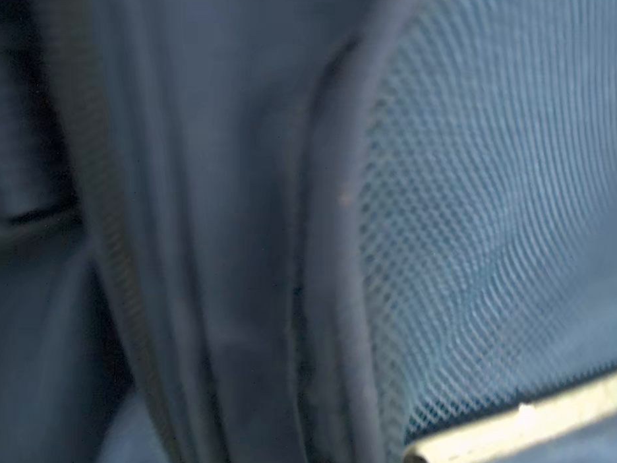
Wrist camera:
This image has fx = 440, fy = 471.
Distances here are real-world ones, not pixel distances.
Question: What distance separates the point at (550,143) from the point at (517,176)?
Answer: 9 mm.

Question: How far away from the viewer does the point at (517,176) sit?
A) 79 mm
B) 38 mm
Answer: A

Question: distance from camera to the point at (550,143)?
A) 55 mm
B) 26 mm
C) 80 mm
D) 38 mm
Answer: C

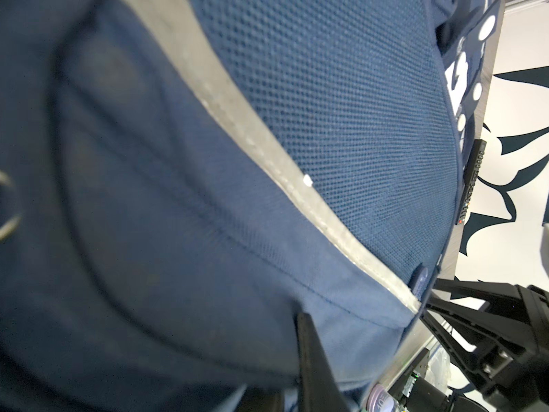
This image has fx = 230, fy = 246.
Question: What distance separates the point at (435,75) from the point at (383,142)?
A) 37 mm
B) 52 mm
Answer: B

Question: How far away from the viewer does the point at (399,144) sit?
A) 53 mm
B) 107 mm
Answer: B

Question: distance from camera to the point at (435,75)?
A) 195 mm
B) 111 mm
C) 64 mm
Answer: B

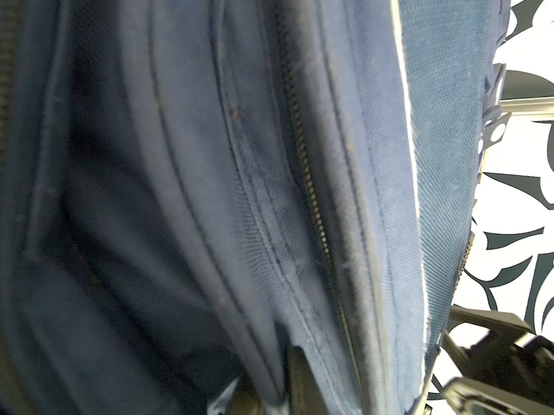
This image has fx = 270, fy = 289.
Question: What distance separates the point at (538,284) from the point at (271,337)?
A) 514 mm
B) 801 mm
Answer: B

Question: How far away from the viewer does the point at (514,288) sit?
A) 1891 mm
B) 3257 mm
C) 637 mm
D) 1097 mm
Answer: C

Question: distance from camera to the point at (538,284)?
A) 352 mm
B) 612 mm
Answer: B

